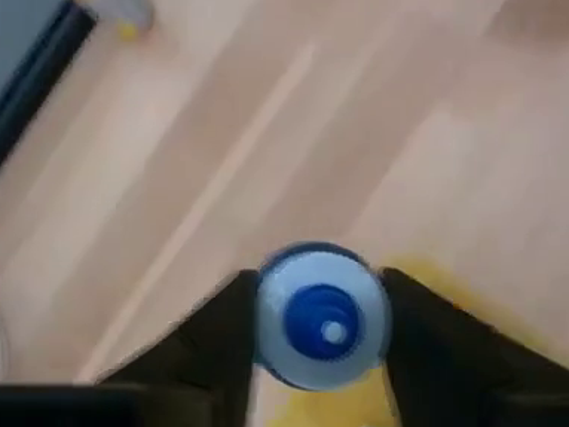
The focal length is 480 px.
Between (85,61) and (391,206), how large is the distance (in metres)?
0.252

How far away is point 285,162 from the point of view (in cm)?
32.1

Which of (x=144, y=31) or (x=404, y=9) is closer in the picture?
(x=404, y=9)

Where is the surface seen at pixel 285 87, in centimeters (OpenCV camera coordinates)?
(0.1, -8.6, 32.8)

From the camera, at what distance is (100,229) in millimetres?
341

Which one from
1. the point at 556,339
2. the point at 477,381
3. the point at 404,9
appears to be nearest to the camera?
the point at 477,381

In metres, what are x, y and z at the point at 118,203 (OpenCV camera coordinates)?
(-0.120, -0.008, 0.341)

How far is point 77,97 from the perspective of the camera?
0.358 m

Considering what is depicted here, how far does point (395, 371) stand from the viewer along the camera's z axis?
94 mm

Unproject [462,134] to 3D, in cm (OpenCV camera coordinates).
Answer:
(11.0, -4.9, 30.1)

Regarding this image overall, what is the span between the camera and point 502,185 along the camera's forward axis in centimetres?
29.2

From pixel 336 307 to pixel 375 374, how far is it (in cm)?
21.6

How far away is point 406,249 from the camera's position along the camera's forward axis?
0.300m

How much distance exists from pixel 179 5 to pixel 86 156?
0.131 m

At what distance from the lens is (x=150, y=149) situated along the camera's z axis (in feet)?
1.119

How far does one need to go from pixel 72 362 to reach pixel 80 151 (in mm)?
153

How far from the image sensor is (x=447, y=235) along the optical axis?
29.6cm

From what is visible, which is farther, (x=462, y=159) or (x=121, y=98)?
(x=121, y=98)

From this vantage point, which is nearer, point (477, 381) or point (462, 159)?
point (477, 381)

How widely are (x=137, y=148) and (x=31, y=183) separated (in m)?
0.089

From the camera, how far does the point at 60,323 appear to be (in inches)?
13.30

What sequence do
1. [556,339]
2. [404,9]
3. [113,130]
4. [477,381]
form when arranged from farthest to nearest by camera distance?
[113,130]
[404,9]
[556,339]
[477,381]

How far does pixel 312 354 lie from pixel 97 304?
27.8 centimetres
